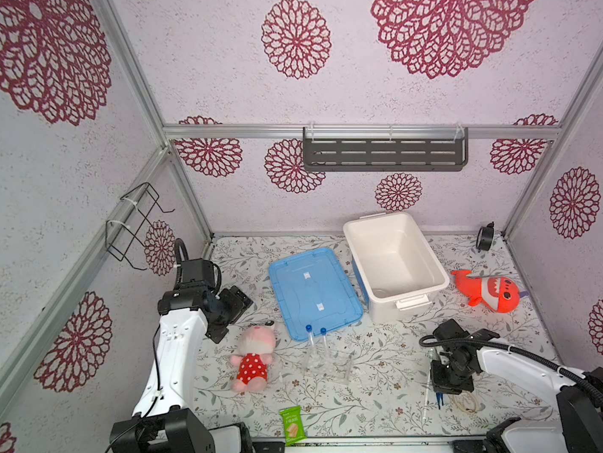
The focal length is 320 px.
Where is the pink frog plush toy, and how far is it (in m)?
(254, 358), 0.857 m
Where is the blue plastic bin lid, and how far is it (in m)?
(313, 295), 1.035 m
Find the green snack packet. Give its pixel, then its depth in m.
(294, 431), 0.786 m
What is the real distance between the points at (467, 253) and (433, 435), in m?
0.654
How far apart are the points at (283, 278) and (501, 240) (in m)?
0.847
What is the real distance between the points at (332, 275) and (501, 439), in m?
0.669
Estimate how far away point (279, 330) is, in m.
0.972
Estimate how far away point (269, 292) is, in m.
1.067
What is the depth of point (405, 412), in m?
0.828
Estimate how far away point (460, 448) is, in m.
0.766
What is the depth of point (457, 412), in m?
0.827
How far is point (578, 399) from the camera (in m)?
0.436
